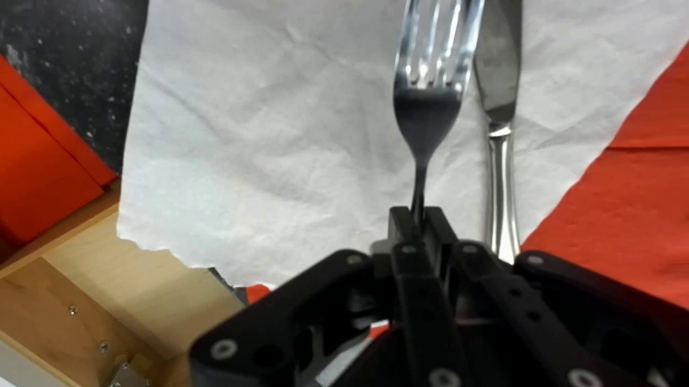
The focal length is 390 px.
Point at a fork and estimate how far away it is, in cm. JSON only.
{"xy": [431, 79], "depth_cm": 15.1}
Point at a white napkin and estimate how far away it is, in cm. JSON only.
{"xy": [269, 167], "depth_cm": 18.3}
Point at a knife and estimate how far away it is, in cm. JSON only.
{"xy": [498, 49], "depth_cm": 15.6}
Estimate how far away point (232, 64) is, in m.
0.160
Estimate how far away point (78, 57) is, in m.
0.161
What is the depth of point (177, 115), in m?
0.171
